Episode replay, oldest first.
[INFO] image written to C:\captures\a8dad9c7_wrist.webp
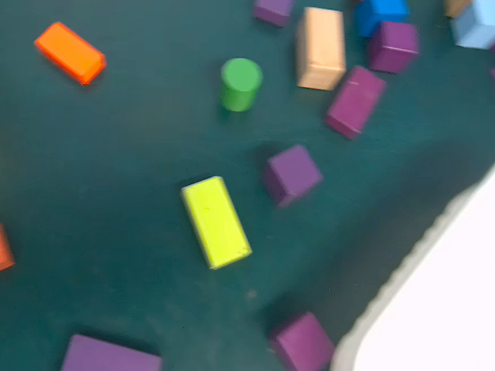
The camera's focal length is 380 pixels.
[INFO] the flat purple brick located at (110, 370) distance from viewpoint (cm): 24
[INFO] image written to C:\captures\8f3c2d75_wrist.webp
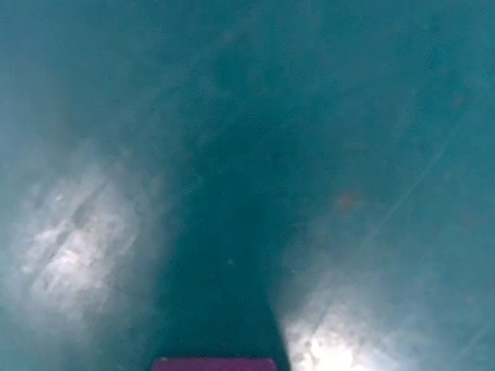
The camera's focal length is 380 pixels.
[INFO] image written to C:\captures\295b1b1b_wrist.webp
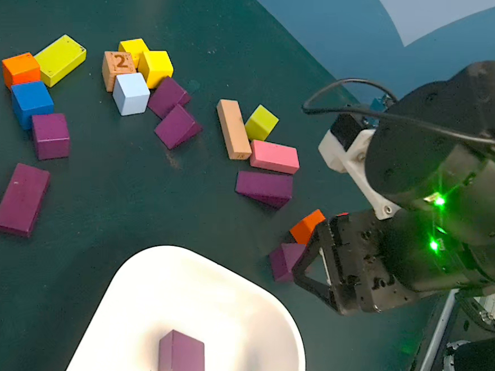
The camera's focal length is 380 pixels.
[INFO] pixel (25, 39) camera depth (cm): 39
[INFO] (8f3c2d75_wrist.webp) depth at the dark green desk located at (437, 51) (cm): 8
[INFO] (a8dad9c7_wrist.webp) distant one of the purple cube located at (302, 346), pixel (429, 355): pixel (429, 355)
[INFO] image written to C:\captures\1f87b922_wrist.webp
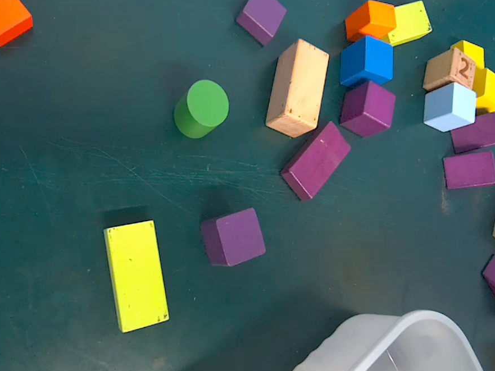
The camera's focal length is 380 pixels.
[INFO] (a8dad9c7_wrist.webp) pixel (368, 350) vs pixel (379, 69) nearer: pixel (368, 350)
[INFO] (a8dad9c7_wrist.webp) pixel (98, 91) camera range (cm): 30
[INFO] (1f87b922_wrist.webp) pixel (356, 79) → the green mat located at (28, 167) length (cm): 26
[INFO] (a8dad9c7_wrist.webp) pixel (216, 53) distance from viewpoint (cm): 34
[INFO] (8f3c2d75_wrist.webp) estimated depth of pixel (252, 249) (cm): 9
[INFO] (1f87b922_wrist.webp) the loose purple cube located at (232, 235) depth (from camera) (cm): 24
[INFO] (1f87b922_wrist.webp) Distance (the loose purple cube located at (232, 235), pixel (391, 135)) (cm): 20
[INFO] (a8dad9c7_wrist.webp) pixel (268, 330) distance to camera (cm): 28
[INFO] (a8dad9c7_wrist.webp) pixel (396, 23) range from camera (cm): 35
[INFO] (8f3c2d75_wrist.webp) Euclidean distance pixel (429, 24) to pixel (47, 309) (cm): 10
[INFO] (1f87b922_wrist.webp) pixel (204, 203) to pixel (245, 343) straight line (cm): 10
